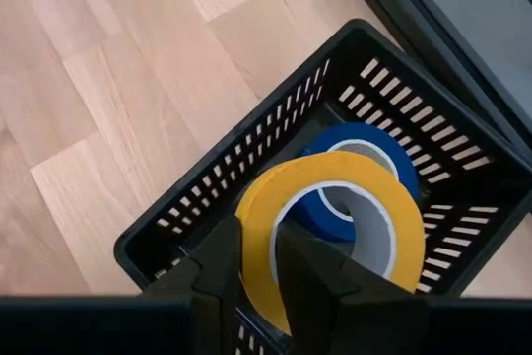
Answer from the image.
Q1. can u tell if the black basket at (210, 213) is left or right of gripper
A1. left

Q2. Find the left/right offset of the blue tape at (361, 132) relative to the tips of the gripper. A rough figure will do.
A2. 0.05 meters to the right

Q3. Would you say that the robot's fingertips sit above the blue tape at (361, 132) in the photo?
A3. no

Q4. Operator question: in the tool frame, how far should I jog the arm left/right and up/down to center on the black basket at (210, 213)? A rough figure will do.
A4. 0.02 meters to the left and 0.03 meters down

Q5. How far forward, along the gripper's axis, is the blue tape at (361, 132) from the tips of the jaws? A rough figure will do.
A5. 0.06 meters

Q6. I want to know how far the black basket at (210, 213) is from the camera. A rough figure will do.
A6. 0.18 meters

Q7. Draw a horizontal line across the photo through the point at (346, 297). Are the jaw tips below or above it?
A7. above

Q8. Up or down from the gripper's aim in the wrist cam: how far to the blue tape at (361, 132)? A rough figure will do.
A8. 0.02 meters up

